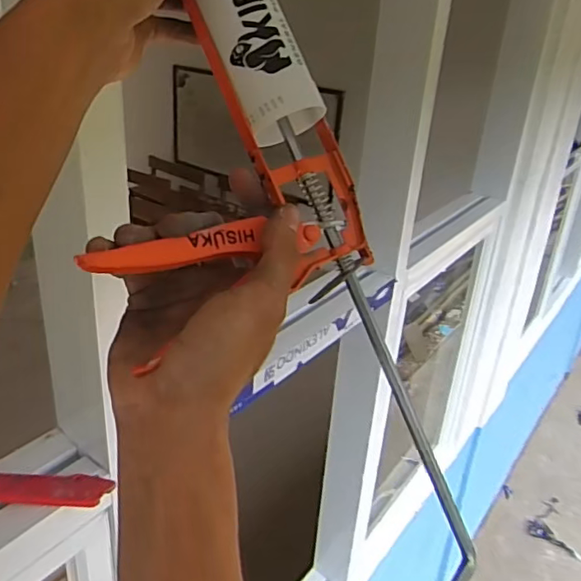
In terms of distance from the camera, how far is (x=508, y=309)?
5.631ft

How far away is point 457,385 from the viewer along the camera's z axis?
1807 mm

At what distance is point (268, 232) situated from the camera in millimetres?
277

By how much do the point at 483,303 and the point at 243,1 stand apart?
4.884 feet

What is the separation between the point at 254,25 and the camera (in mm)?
285

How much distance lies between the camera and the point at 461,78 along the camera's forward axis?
137.1 centimetres

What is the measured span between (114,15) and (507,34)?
1246 mm

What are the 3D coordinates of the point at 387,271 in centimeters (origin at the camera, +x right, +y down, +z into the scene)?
(17.8, -4.0, 102.1)

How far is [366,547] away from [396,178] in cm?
98.5

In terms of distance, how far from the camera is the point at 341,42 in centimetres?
88.4

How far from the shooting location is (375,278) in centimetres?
100.3

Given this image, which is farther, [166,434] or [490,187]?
[490,187]

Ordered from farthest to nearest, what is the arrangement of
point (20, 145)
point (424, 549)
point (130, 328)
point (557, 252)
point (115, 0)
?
point (557, 252)
point (424, 549)
point (130, 328)
point (115, 0)
point (20, 145)

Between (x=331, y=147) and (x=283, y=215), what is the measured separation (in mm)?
71

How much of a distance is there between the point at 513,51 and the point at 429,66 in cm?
54.4

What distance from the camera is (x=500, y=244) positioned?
1.524 meters

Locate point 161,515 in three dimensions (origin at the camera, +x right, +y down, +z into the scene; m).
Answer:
(-0.061, 0.105, 0.262)

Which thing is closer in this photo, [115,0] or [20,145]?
[20,145]

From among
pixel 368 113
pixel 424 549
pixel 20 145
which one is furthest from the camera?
pixel 424 549

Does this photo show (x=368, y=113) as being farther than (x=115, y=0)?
Yes

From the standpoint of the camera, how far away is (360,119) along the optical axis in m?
0.942

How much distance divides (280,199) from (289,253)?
0.041 m

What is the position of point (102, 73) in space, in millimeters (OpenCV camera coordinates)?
(-92, -106, 250)
